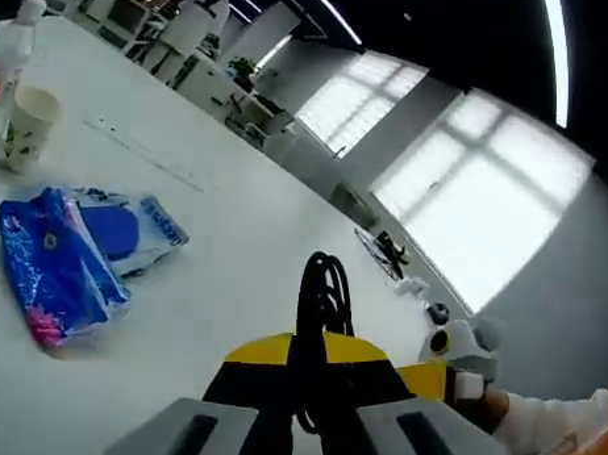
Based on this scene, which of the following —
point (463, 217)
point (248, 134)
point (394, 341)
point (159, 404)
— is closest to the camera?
point (159, 404)

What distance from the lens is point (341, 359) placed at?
0.088 meters

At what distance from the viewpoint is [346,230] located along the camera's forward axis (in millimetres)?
1323

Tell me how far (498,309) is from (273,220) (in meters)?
1.995

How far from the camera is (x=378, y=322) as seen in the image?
0.727 metres

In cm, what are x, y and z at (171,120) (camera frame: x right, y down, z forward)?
(-36.7, -29.0, 66.2)

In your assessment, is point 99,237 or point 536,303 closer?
point 99,237

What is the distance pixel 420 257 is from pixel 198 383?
7.741ft

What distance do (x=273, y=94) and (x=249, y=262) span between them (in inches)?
226.71

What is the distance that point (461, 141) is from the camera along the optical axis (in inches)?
96.07

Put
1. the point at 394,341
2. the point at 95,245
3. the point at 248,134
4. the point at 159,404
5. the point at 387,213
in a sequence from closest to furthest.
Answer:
the point at 159,404 < the point at 95,245 < the point at 394,341 < the point at 387,213 < the point at 248,134

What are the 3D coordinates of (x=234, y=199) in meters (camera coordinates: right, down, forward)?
(-0.159, -0.064, 0.623)

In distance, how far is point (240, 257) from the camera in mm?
468

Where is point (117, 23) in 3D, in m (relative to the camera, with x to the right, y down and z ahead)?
(-1.632, -1.730, 1.482)

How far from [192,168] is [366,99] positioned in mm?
3748

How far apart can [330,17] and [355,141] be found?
2.881 m

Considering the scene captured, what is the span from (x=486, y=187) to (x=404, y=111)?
1.480 m

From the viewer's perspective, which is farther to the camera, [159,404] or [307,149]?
[307,149]

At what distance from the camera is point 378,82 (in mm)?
3666

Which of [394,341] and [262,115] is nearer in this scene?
[394,341]

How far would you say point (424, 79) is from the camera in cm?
300.8

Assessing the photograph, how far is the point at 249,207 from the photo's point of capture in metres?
0.653

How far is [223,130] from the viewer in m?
0.976
